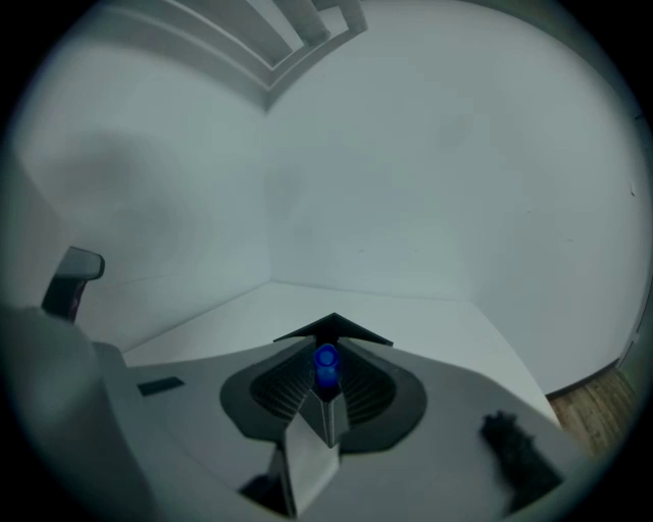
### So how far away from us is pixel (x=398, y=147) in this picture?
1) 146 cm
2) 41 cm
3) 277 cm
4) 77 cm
2)

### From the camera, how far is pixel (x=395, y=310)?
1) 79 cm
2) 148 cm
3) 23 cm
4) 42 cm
4)

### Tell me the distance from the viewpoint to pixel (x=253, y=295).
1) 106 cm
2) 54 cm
2)

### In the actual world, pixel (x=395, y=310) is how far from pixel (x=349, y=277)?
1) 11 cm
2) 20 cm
2)

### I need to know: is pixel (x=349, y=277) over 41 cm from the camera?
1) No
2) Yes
2)

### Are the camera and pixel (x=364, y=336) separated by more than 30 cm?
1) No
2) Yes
1)

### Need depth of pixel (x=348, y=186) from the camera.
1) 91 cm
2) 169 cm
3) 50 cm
3)

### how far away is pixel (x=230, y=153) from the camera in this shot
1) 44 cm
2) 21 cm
1)

